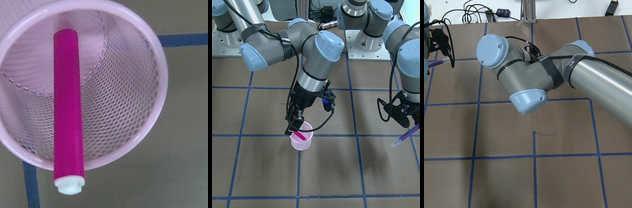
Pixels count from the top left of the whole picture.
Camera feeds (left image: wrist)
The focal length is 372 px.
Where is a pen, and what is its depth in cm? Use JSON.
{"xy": [66, 108], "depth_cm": 19.5}
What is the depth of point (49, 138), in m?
0.217
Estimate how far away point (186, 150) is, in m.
0.360
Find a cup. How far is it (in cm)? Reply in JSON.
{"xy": [152, 93], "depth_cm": 20.4}
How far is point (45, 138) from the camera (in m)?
0.216
